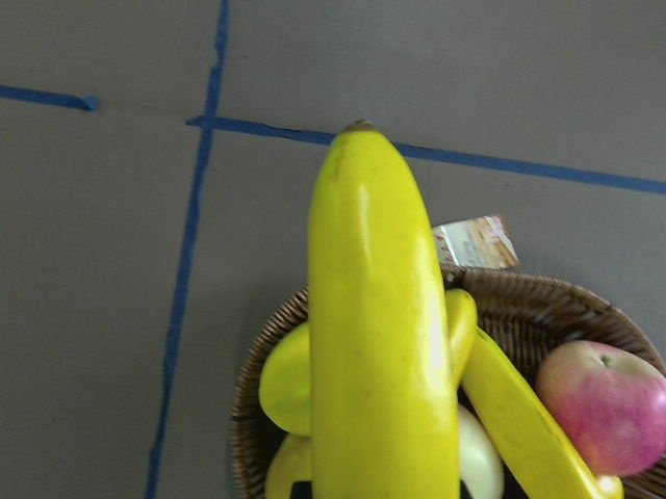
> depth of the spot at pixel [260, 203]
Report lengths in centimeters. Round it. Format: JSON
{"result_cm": 38}
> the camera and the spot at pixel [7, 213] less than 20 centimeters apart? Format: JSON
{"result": false}
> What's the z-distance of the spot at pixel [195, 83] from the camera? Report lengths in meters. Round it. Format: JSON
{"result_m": 0.39}
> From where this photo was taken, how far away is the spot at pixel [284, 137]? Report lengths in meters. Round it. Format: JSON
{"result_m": 0.39}
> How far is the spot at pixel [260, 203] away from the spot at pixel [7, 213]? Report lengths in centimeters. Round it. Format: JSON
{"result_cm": 20}
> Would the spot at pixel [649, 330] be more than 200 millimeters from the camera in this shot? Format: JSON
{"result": true}
